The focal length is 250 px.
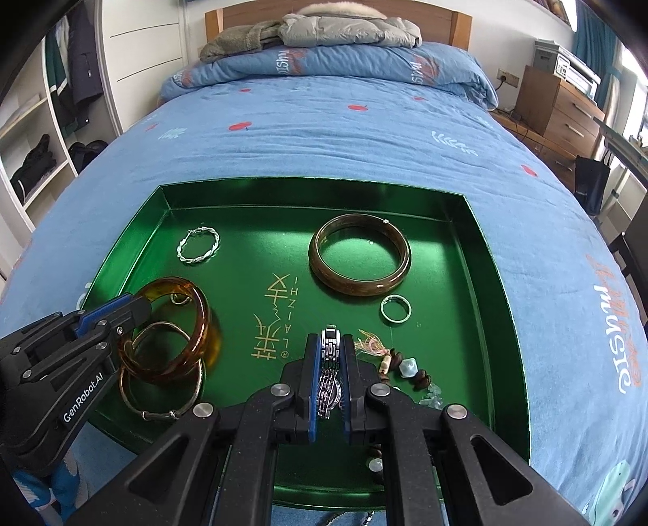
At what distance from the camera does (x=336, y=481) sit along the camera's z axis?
3.90 inches

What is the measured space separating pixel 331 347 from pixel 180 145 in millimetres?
442

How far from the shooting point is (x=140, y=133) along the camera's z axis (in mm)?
456

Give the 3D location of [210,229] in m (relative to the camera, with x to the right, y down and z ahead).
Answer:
(-0.106, -0.042, 0.201)

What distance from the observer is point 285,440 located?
0.209ft

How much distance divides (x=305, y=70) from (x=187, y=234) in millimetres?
956

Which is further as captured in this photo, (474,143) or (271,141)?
(474,143)

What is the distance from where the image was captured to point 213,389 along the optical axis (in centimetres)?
12.7

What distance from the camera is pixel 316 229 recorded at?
0.670ft

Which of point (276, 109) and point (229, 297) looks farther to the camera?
point (276, 109)

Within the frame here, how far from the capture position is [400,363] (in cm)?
13.2

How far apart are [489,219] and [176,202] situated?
0.340 meters

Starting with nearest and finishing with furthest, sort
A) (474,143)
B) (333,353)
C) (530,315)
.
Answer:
(333,353), (530,315), (474,143)

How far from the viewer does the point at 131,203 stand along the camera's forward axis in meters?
0.243

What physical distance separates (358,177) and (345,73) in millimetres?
846

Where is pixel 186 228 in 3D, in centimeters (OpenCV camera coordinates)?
(-13.7, -4.6, 20.7)

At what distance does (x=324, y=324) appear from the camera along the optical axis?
0.510 feet

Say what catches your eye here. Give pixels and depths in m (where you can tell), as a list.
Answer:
- amber translucent bangle (199,319)
- small silver ring (395,308)
- blue duvet (324,134): 0.343 m
- thin gold bangle (161,409)
- twisted silver bracelet (199,244)
- green tray (134,226): 0.174 m
